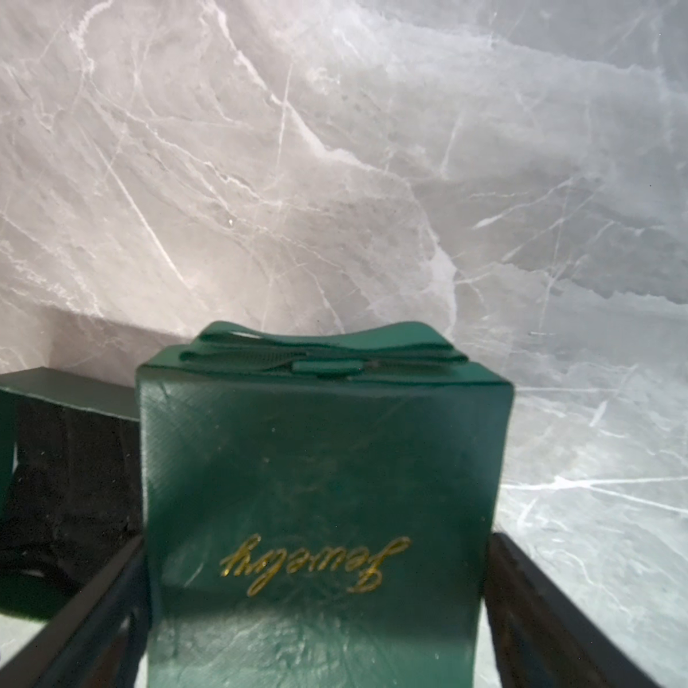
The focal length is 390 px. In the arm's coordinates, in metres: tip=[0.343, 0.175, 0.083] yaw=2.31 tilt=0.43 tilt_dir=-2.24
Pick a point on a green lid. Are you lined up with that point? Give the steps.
Green lid: pixel (318, 464)
Spot straight below the gripper: (322, 555)
Error right in the image: about -0.002 m
Error up in the image: about 0.023 m
Image right, in the arm's axes = (cos(yaw), sin(yaw)) = (cos(2.31), sin(2.31)) = (-0.674, 0.739)
Image up, in the arm's axes = (-sin(yaw), cos(yaw)) = (-0.739, -0.674)
Move = error right * image right + error up * image up = -0.002 * (-0.674, 0.739) + 0.023 * (-0.739, -0.674) = (-0.016, -0.017) m
Target = tip + move = (0.343, 0.175) + (-0.016, -0.017) = (0.327, 0.158) m
Length of the move = sqrt((-0.016)^2 + (-0.017)^2) = 0.023 m
Lined up (within 0.02 m)? 0.023 >= 0.02, so no
